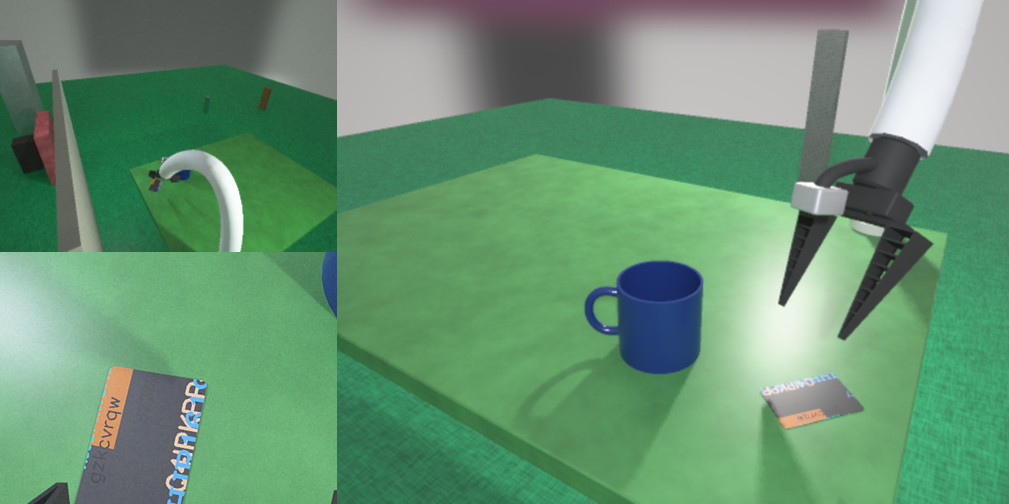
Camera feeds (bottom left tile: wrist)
**Is the pointing axis of your fingers within 5 centimeters of the card?
A) Yes
B) No**
A

**How far ahead of your fingertips is the card, counting only the way the gripper faces?
A) 11.2 centimeters
B) 2.2 centimeters
C) 6.5 centimeters
D) 3.8 centimeters**
C

